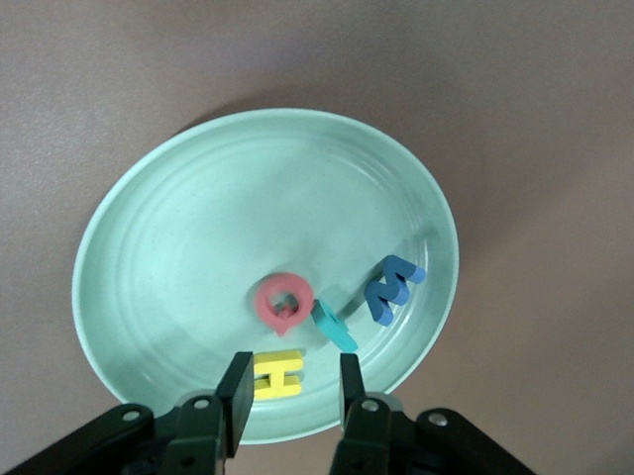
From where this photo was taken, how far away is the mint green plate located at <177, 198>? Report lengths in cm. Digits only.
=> 18.7
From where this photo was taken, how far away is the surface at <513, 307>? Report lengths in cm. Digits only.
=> 28.7
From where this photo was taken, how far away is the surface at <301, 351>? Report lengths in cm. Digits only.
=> 24.5
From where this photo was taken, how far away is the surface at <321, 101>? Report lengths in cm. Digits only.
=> 19.2
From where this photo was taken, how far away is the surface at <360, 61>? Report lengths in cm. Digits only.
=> 18.9
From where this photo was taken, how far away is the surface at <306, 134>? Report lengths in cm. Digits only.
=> 18.3
